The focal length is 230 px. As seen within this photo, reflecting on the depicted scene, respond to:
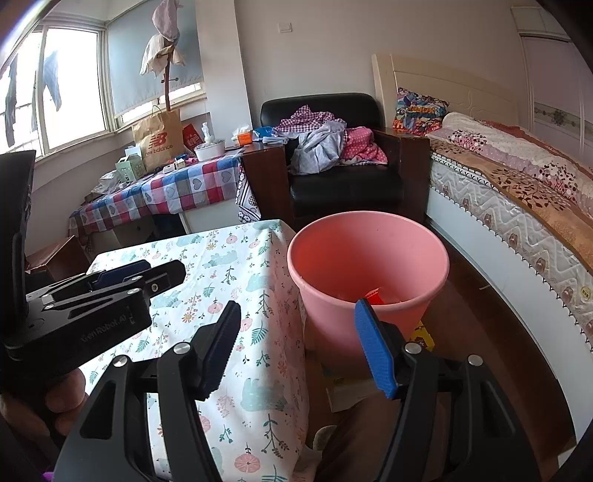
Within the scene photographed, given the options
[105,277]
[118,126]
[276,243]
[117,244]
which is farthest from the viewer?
[118,126]

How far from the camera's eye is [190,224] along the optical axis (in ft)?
3.809

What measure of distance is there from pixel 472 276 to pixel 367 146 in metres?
0.883

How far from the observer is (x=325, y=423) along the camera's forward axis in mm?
486

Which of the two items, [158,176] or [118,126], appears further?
[118,126]

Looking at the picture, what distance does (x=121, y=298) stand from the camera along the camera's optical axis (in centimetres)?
8.1

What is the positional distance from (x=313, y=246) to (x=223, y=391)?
25.3 centimetres

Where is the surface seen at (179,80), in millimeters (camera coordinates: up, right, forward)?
(1261, -903, 1238)

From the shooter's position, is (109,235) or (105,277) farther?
(109,235)

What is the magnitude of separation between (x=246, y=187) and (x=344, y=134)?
59.6cm

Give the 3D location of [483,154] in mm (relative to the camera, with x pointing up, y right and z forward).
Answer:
(440, 908, 775)

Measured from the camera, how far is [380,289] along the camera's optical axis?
41.7 cm

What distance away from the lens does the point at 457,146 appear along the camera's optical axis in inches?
36.31

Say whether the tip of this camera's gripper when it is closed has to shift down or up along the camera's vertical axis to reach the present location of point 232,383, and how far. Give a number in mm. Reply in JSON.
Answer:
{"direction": "down", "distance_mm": 108}

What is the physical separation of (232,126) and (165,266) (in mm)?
1540

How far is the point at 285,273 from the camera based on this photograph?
36.4 cm

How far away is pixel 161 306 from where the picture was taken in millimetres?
308

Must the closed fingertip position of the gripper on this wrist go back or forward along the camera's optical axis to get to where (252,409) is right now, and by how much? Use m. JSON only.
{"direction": "forward", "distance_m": 0.040}

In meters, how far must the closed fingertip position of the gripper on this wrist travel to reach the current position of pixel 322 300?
0.111

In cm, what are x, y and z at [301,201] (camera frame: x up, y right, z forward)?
(19.6, 1.9, 103.0)

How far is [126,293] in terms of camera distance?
8.7 cm

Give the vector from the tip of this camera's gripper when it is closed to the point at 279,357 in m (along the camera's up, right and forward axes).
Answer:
(-0.088, -0.021, 0.102)

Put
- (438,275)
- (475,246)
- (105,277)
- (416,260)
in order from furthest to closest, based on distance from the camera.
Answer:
(475,246) → (416,260) → (438,275) → (105,277)

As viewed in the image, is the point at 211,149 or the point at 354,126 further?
the point at 354,126

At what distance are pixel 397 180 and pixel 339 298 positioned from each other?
855 millimetres

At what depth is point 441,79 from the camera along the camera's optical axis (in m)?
1.175

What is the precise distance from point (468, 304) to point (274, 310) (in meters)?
0.903
